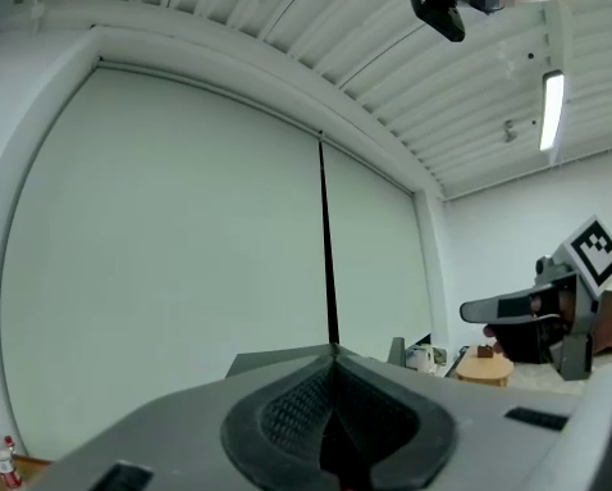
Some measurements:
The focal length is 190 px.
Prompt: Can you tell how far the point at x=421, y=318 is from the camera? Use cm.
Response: Roughly 197.3 cm

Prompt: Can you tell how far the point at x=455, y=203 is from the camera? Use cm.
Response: Roughly 285.1 cm

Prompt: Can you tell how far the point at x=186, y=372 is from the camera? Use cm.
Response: Roughly 68.4 cm

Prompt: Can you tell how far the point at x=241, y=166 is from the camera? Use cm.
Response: Roughly 112.0 cm

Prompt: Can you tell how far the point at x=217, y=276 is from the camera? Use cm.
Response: Roughly 89.5 cm

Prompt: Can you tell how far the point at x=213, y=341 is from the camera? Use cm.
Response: Roughly 79.7 cm

